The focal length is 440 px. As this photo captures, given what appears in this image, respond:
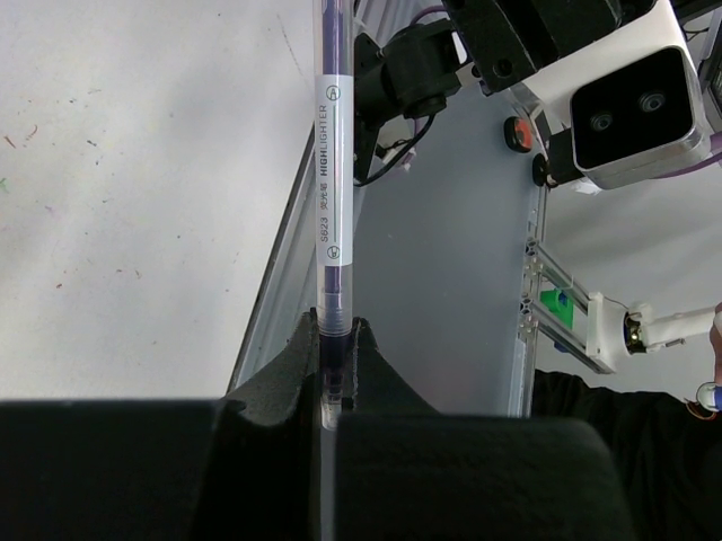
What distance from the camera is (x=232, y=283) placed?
41.9 centimetres

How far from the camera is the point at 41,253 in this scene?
31.5cm

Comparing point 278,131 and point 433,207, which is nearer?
point 278,131

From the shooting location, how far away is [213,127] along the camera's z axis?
42.2 centimetres

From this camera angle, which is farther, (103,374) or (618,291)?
(618,291)

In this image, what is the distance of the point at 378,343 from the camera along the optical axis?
21.36 inches

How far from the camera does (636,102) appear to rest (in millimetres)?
170

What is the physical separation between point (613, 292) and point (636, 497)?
959 mm

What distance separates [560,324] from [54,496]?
94.7 centimetres

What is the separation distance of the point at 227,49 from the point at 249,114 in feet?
0.220

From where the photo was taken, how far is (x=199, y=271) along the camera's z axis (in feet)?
1.303

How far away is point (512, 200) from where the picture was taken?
2.757ft

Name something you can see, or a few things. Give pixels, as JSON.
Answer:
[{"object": "thin clear highlighter pen", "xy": [331, 170]}]

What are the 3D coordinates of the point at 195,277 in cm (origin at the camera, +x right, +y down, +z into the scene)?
(-14.6, 0.4, 39.4)

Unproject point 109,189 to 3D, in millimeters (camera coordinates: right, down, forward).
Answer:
(-200, -67, 352)

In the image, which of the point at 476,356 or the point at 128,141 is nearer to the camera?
the point at 128,141

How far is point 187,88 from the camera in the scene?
407 mm

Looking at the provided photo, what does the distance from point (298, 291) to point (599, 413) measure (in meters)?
0.805
